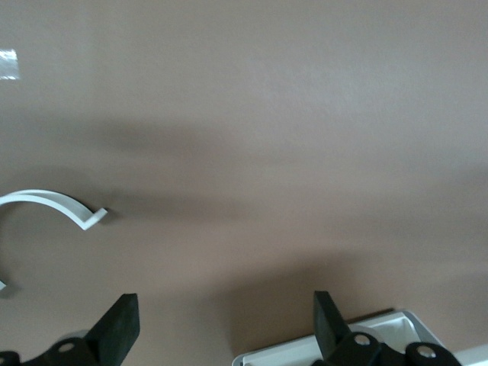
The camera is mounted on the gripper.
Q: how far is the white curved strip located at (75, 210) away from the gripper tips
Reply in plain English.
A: From the fingertips, the distance to the white curved strip located at (75, 210) comes to 27.4 centimeters.
